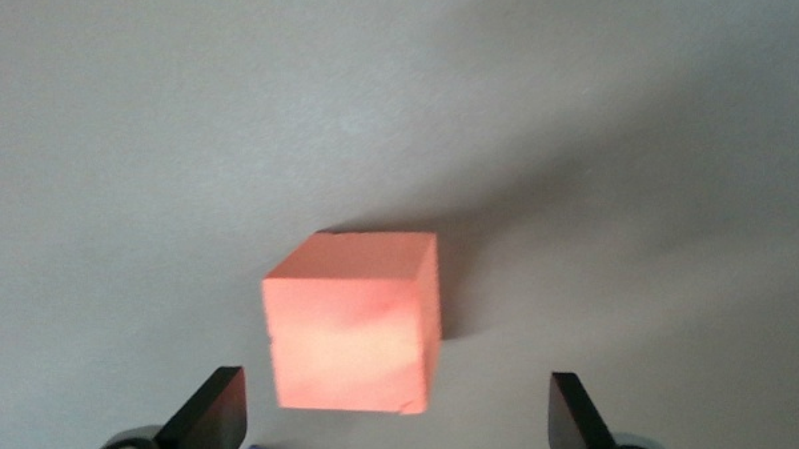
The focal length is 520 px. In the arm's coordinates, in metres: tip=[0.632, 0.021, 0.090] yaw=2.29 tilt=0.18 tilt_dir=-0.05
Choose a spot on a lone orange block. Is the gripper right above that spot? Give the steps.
Lone orange block: at (353, 321)
Where the gripper would land: (416, 340)
Error right in the image ≈ -0.025 m
Error up in the image ≈ 0.008 m
Image right, in the arm's axes = (cos(yaw), sin(yaw)) = (cos(2.29), sin(2.29)) = (-0.659, 0.752)
Image up, in the arm's axes = (-sin(yaw), cos(yaw)) = (-0.752, -0.659)
Move = error right · image right + error up · image up = -0.025 · (-0.659, 0.752) + 0.008 · (-0.752, -0.659) = (0.010, -0.024) m
Target = tip + move = (0.632, 0.021) + (0.010, -0.024) = (0.642, -0.003) m
Length of the move = √(0.010² + (-0.024)²) = 0.026 m
Lined up (within 0.02 m)? 0.026 ≥ 0.02, so no
